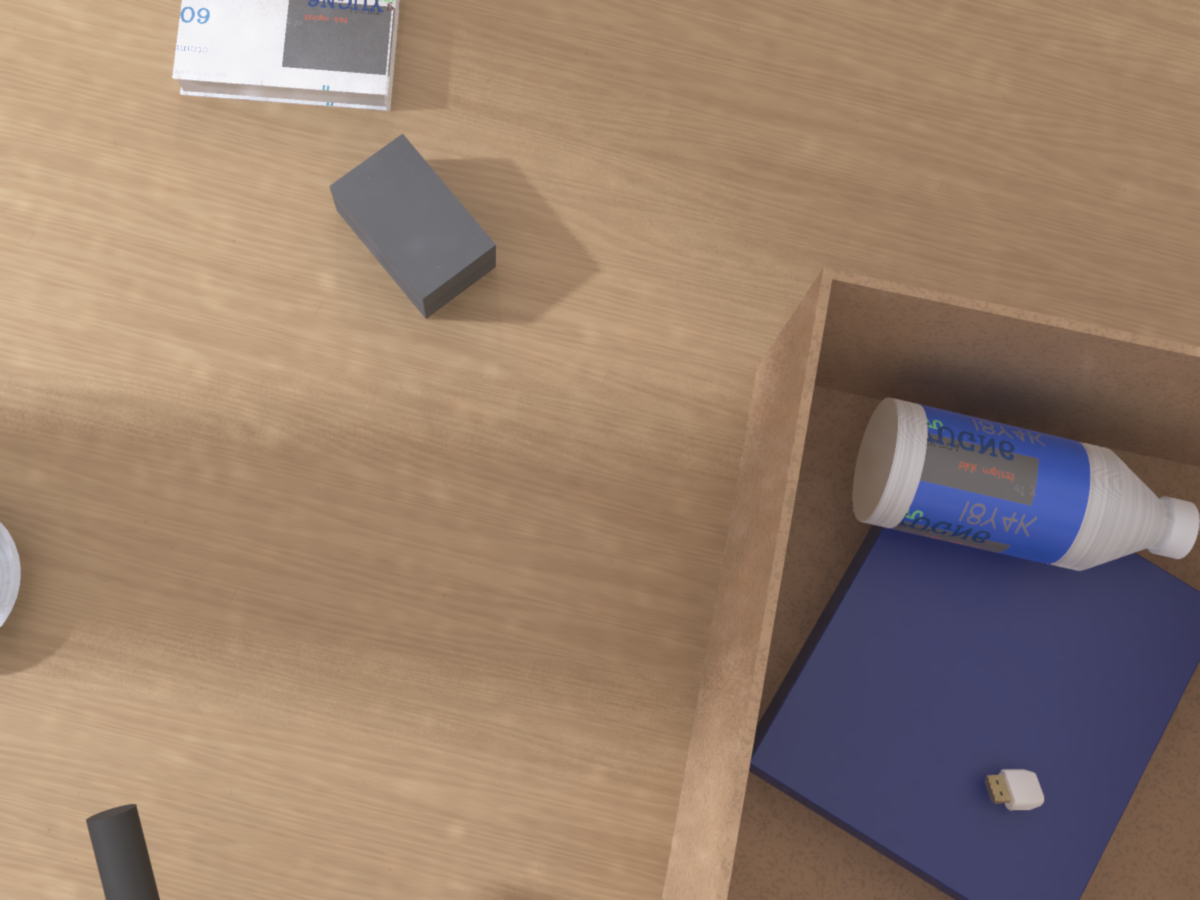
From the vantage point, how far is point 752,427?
780mm

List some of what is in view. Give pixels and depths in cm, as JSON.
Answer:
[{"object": "block", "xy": [414, 225], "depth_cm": 78.0}]

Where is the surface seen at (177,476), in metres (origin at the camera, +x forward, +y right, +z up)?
(0.778, -0.229, -0.014)

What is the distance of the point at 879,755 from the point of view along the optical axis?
0.732 metres

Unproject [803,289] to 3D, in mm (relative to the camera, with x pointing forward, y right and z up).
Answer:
(826, 117, 92)

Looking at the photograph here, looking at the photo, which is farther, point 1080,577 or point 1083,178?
point 1083,178

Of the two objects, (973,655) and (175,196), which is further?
(175,196)

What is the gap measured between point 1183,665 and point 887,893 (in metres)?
0.196

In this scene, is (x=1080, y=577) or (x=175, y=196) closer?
(x=1080, y=577)

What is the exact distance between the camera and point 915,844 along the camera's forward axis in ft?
2.374

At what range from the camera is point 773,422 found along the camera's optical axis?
70.5cm

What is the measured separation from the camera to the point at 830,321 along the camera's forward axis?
702 millimetres

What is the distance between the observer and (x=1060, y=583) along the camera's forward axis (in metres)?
0.757

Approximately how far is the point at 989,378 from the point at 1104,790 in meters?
0.219

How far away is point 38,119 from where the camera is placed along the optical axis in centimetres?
81.5

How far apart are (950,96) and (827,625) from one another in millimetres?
335

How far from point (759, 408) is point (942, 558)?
124mm

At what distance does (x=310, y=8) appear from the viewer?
818 mm
